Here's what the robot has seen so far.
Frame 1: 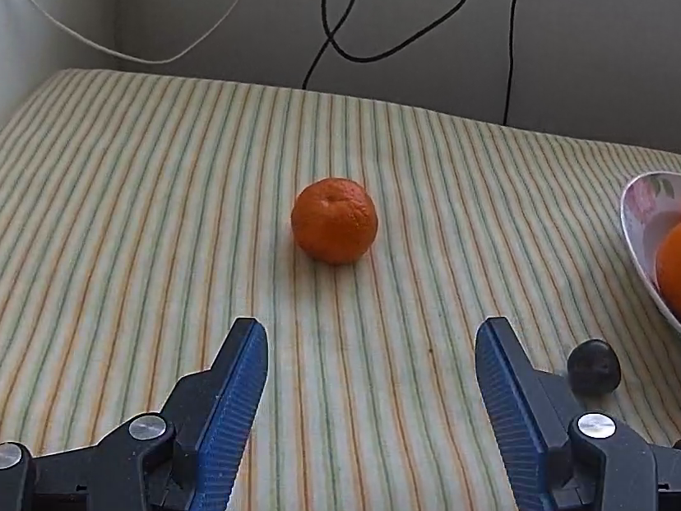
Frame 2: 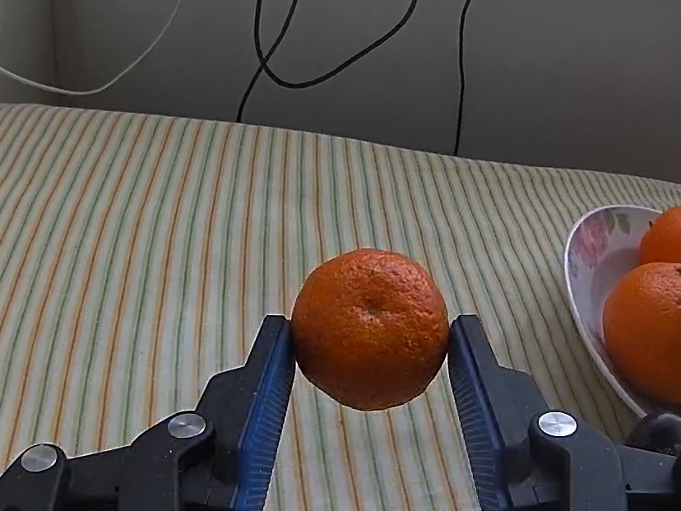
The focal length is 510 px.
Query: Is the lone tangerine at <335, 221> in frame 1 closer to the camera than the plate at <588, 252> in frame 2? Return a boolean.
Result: true
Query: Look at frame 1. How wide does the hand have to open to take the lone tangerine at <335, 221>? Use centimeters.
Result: 3.8
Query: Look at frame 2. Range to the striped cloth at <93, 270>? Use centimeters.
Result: 20.5
